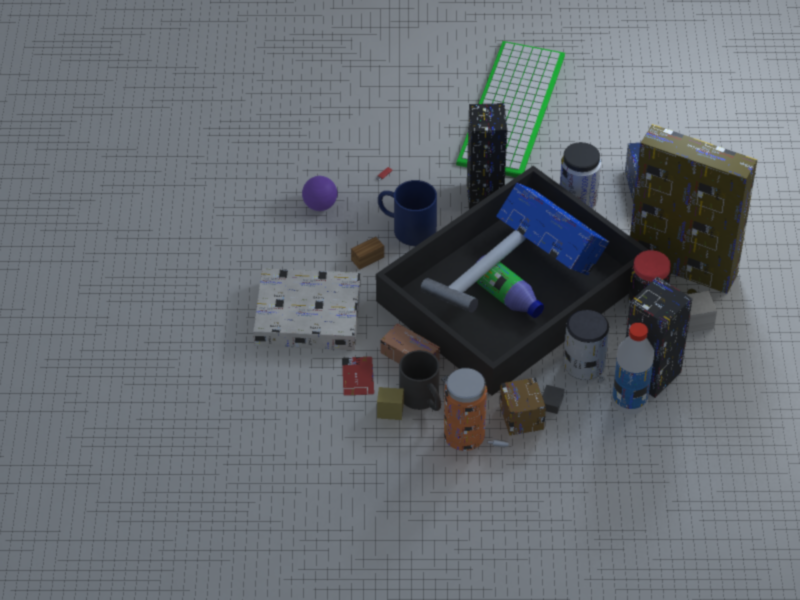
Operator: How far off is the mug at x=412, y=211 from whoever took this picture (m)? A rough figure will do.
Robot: Along the camera's viewing axis, the mug at x=412, y=211 is 3.9 meters out.
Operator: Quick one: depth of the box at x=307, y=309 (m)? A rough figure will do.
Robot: The camera is separated from the box at x=307, y=309 by 3.8 meters.
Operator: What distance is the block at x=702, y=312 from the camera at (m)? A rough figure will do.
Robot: In camera coordinates, the block at x=702, y=312 has a depth of 3.8 meters.
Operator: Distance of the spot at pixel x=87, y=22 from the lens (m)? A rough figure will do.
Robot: The spot at pixel x=87, y=22 sits 4.4 meters from the camera.
